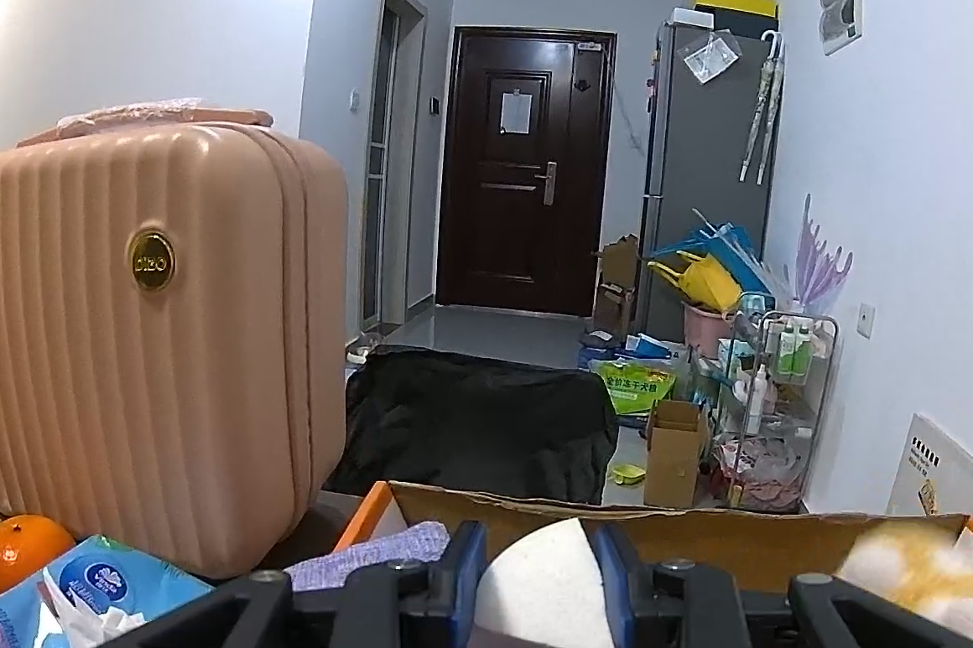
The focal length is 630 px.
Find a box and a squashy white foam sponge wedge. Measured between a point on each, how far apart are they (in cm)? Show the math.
Box: pixel (679, 426), depth ≈ 200.4 cm
Squashy white foam sponge wedge: pixel (538, 597), depth ≈ 13.5 cm
Offset across the image ≈ 45.0 cm
Depth offset = 200.4 - 13.5 = 186.9 cm
Distance = √(offset across the image² + depth offset²) = √(45.0² + 186.9²) = 192.2 cm
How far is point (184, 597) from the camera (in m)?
0.238
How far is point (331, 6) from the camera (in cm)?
227.0
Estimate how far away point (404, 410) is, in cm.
113.7
